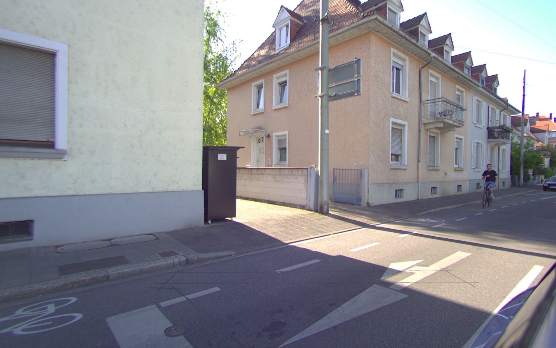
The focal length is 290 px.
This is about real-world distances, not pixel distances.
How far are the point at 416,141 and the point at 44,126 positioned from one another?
49.3 feet

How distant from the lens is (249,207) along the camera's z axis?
10.2 m

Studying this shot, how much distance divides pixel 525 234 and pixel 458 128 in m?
13.6

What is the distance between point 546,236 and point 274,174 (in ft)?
26.5

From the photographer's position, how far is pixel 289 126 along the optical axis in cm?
1590

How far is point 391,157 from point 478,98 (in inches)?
525

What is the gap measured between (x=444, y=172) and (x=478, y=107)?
7.65m

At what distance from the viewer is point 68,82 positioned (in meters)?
5.44

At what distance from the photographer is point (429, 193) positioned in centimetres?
1585

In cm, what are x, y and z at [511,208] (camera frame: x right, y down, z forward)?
(1002, 155, 1214)

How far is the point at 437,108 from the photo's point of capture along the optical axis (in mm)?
15012

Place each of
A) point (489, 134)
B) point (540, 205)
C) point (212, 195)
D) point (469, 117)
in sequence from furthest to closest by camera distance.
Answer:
point (489, 134), point (469, 117), point (540, 205), point (212, 195)

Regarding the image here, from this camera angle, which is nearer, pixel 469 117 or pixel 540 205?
pixel 540 205

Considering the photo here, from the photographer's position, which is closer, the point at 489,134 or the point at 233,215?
the point at 233,215

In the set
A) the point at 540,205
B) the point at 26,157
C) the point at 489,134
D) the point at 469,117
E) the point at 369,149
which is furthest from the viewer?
the point at 489,134

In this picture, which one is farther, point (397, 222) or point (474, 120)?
point (474, 120)

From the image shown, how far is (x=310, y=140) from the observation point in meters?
14.7

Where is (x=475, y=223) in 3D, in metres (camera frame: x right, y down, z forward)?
(6.05, 1.54, 8.65)

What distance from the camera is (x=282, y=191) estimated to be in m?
11.2

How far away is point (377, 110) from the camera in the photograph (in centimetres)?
1244

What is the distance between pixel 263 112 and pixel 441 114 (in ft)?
31.9

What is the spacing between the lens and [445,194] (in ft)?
56.7

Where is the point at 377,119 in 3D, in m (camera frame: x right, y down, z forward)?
(4.45, -2.13, 12.43)
